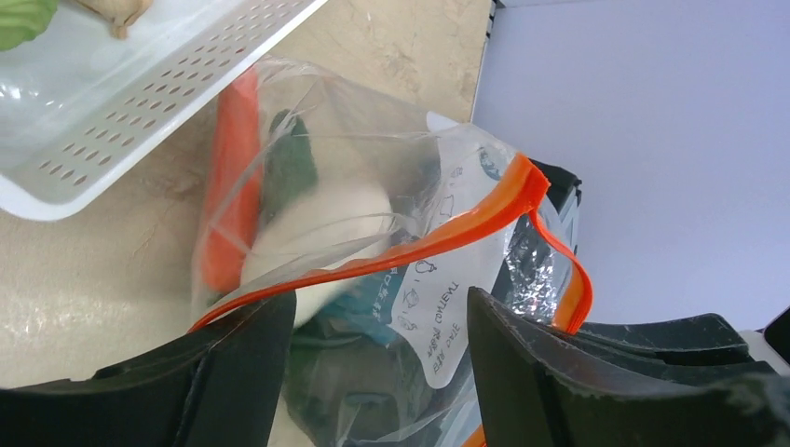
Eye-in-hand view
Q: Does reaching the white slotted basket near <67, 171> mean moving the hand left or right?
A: Left
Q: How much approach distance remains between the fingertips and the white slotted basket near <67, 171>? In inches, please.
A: Approx. 3.1 inches
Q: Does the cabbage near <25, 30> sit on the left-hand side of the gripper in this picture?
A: Yes
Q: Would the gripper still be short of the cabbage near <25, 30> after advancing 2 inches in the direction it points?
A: Yes
